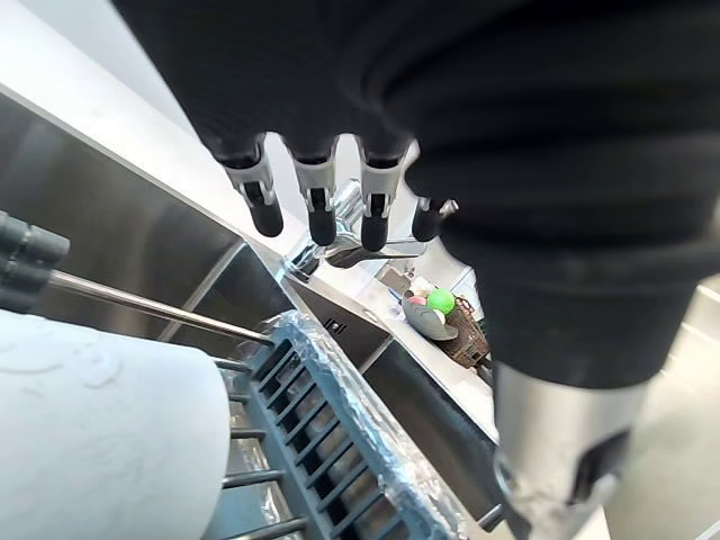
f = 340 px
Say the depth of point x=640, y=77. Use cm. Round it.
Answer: Roughly 4 cm.
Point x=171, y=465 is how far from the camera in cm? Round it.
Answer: Roughly 10 cm.
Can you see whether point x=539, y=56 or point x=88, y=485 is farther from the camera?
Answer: Point x=88, y=485.
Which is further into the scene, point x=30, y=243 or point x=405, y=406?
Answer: Point x=405, y=406.
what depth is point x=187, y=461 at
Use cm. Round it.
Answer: Roughly 10 cm.
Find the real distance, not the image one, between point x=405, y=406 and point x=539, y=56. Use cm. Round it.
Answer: Roughly 59 cm.
